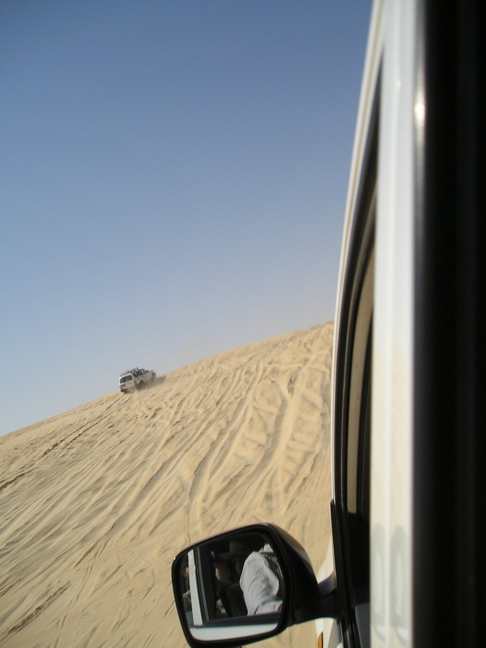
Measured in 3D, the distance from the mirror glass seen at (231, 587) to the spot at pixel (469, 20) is 1010 mm.
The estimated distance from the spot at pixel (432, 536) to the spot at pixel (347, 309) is 391 mm.
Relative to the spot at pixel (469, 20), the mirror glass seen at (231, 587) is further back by 620 mm.
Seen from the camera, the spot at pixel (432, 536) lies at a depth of 649 mm.
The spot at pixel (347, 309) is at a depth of 969 mm.
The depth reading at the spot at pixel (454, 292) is 640 mm.
